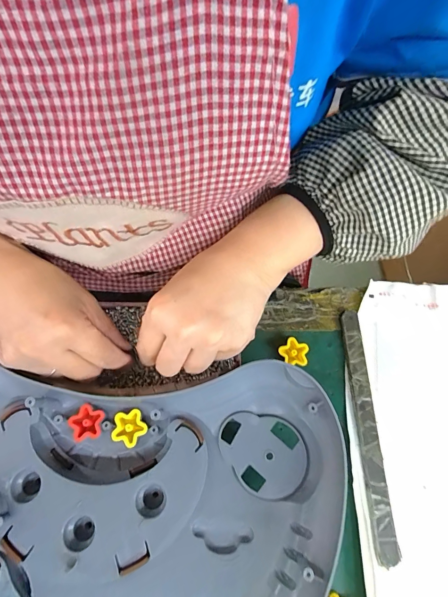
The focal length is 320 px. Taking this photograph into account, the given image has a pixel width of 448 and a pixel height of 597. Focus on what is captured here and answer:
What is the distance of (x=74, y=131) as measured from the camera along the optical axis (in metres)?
0.137

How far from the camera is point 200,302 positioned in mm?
203

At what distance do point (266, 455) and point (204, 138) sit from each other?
210mm

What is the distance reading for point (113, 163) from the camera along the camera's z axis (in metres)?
0.147

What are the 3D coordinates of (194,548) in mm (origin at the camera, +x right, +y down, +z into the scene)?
(-20, 169, 214)

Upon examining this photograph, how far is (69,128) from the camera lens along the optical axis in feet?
0.449

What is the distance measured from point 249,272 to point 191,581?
20.7cm

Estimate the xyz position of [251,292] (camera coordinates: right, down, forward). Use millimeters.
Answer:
(19, -4, 221)

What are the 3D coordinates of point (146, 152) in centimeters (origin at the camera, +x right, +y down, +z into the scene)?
(-3.5, -6.6, 14.3)

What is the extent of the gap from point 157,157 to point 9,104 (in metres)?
0.062

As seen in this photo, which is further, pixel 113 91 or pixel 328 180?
pixel 328 180

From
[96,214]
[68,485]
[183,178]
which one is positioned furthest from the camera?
[68,485]

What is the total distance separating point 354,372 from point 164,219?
21.6 centimetres

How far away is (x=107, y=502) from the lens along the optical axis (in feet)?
0.723

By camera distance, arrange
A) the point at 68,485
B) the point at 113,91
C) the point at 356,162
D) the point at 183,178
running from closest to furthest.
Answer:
the point at 113,91
the point at 183,178
the point at 356,162
the point at 68,485

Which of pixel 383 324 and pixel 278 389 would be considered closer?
pixel 278 389

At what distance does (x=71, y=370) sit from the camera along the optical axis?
22.8cm

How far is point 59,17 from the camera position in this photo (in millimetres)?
111

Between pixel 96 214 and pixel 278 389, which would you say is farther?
pixel 278 389

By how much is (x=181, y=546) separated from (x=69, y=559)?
0.073 m

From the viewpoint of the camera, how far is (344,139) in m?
0.200

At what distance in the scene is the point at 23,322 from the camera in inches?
8.17

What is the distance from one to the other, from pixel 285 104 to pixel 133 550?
0.904ft
